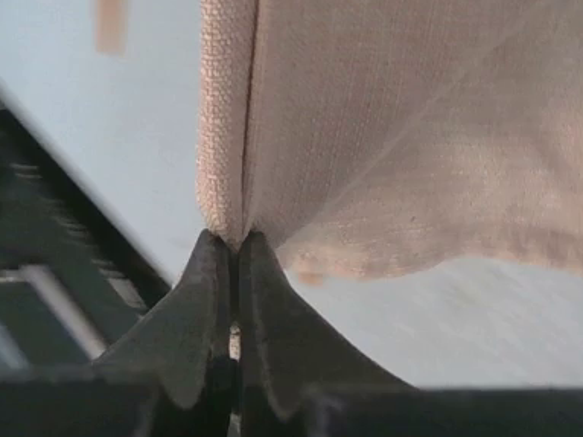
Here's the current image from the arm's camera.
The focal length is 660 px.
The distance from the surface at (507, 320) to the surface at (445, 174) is 6 centimeters.
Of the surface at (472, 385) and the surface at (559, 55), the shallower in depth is the surface at (559, 55).
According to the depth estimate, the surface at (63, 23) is 33 centimeters from the camera.
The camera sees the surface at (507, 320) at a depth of 25 centimeters.
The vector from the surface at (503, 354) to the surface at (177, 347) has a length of 20 centimeters.
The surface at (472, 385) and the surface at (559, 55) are 13 centimeters apart.
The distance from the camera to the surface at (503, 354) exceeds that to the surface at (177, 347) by 17 centimeters.
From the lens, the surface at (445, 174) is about 23 centimeters away.
